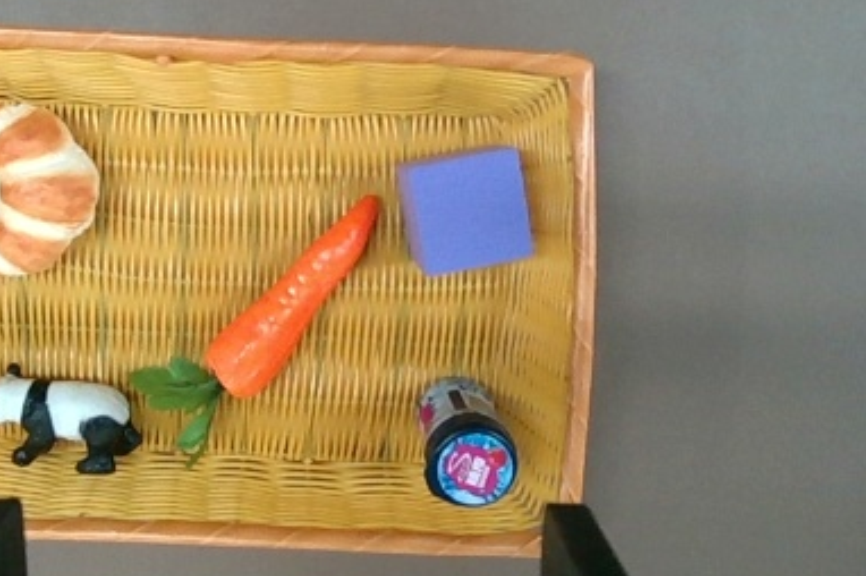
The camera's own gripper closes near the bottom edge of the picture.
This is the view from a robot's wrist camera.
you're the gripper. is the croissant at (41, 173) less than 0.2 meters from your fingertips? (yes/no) No.
